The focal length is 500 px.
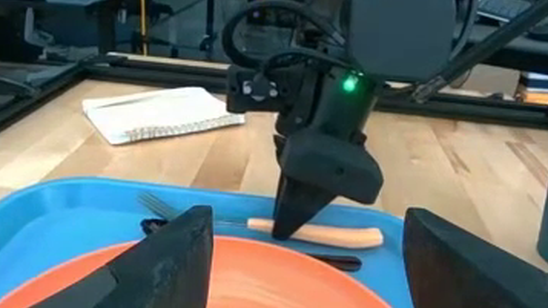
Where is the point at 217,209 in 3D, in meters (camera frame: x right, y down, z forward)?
(-0.050, 0.048, 0.437)

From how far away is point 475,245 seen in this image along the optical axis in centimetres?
8.6

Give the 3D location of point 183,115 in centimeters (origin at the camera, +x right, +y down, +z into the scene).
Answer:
(-11.8, -5.0, 64.5)

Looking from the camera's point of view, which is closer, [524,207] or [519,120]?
[524,207]

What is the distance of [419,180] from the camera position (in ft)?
1.866

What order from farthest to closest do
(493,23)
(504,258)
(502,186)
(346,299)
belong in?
(493,23) → (502,186) → (346,299) → (504,258)

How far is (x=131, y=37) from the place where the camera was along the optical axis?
2.727 metres

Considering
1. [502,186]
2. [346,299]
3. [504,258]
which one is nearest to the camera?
[504,258]

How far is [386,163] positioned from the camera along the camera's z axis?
60.0cm

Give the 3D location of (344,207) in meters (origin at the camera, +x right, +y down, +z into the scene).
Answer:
(0.061, 0.047, 0.436)

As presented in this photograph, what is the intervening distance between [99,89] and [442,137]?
1.669 ft

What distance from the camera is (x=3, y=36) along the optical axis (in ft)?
10.506

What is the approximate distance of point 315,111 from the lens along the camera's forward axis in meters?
0.360

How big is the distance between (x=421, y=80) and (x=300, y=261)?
0.470 ft

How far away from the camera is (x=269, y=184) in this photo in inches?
20.30

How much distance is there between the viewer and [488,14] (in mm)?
1187

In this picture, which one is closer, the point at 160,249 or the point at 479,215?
the point at 160,249

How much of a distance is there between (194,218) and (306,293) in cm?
24.9

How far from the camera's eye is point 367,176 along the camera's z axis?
313 mm

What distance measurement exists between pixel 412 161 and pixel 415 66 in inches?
13.63

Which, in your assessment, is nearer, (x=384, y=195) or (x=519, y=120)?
(x=384, y=195)

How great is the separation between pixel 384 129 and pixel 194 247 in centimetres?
64.8

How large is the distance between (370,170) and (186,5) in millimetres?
3407
